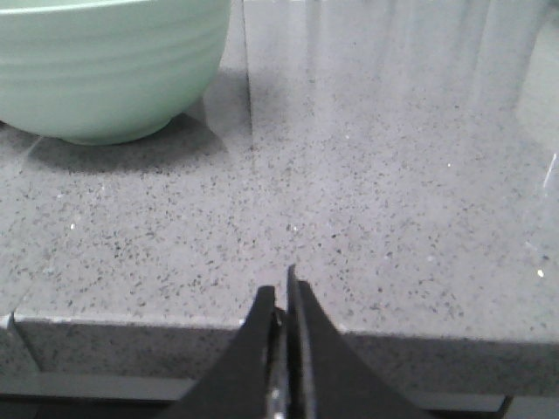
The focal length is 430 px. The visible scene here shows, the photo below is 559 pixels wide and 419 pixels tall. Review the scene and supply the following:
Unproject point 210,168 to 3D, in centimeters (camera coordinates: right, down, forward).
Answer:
(-4.2, -2.0, 26.9)

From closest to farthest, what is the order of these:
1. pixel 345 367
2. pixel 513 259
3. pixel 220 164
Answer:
1. pixel 345 367
2. pixel 513 259
3. pixel 220 164

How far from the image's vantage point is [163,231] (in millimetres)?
219

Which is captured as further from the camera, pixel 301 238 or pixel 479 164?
pixel 479 164

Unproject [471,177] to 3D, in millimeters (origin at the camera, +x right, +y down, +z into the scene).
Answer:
(115, -13, 256)

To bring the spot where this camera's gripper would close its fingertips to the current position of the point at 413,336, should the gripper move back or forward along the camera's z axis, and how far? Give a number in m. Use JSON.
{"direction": "forward", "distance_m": 0.050}

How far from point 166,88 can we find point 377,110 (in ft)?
0.549

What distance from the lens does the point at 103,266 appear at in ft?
0.653

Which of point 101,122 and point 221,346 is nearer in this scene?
point 221,346

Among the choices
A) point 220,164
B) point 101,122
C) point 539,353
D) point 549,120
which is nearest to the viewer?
point 539,353

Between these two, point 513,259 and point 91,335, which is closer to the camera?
point 91,335

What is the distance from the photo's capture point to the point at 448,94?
36.1 centimetres

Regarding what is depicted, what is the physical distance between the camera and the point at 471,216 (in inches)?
8.86

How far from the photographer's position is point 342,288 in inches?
7.31

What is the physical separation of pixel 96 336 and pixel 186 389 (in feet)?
0.154

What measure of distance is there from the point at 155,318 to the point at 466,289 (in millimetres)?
131

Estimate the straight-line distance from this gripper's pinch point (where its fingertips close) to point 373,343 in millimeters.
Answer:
68

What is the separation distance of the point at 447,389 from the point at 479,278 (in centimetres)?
4.9

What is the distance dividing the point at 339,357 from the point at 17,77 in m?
0.219

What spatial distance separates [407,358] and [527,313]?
0.051 m

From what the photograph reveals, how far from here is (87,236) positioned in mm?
217

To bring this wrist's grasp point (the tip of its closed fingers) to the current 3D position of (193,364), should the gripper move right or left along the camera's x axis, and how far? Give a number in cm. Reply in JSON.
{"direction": "left", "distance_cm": 3.8}

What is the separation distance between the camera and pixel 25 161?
0.279m

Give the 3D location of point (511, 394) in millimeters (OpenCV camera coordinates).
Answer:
(97, 81, 180)

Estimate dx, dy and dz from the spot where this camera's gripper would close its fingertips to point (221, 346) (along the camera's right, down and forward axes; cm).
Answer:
(-2.6, 2.8, 6.0)

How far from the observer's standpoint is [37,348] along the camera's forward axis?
185 millimetres

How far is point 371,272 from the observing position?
0.633ft
